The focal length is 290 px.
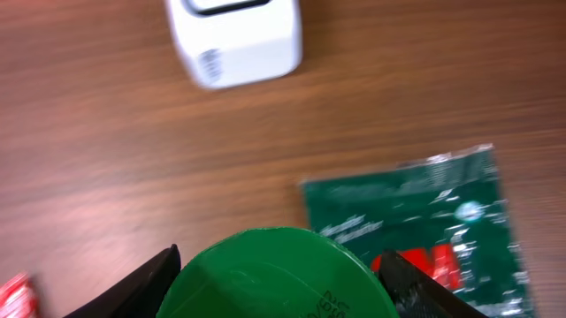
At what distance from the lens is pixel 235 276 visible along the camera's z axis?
83 millimetres

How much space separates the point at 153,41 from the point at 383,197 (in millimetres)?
262

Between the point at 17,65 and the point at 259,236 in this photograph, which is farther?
the point at 17,65

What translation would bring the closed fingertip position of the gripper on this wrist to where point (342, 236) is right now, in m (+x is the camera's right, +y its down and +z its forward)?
(0.048, 0.025, 0.124)

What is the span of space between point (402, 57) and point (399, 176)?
0.117 meters

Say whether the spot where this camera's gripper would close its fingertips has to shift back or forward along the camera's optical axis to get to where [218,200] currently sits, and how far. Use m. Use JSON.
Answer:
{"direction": "forward", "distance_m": 0.141}

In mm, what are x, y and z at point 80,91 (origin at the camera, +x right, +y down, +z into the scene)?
(-192, -64, 273)

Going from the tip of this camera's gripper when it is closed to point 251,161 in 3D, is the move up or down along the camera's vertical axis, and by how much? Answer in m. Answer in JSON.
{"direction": "up", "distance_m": 0.032}

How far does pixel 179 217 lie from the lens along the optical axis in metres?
0.233

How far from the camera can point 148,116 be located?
26.2 cm

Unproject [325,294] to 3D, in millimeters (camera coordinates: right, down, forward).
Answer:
(13, 38, 79)

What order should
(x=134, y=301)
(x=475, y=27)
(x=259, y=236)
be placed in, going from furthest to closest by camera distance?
(x=475, y=27)
(x=259, y=236)
(x=134, y=301)

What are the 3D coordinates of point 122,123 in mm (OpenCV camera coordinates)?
(-144, -32, 261)

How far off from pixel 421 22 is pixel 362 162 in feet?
0.512

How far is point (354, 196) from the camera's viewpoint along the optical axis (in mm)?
226

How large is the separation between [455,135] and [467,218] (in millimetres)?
71

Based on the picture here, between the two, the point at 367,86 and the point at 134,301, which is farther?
the point at 367,86

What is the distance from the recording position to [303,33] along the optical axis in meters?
0.279

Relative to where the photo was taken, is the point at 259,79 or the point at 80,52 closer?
the point at 259,79

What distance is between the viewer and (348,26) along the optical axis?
0.915 feet

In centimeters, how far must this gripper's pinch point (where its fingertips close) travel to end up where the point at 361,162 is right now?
16.2

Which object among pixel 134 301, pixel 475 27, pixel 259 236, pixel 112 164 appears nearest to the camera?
pixel 134 301

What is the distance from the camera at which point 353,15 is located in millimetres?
282

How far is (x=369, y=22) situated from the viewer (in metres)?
0.279

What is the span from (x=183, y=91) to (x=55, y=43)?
15.3cm

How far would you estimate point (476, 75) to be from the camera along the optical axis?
25.7 centimetres

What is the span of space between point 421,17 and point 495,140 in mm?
136
